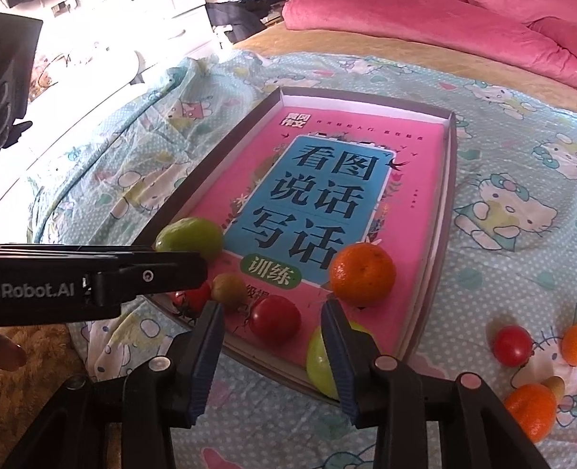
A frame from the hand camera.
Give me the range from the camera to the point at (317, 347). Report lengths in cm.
14.4 centimeters, roughly.

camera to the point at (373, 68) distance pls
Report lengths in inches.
Depth: 16.1 inches.

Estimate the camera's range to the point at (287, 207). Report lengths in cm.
Roughly 25.5 centimeters.

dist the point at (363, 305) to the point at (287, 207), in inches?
Looks like 4.5 inches.

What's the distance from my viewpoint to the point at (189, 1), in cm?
Roughly 106.1 centimeters.

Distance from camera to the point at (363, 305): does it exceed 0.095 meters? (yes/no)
yes

